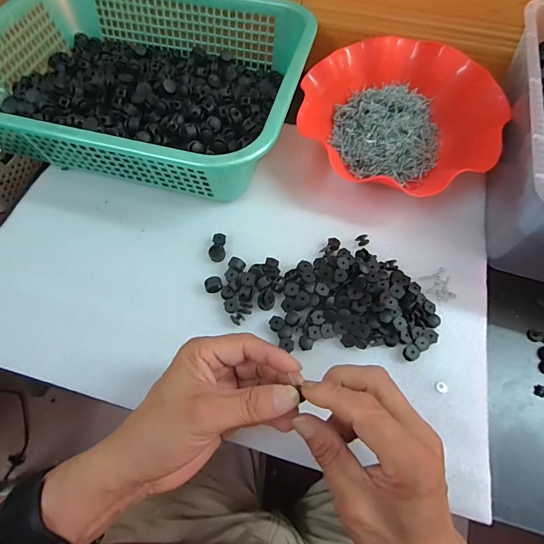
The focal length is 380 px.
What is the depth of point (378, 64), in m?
0.418
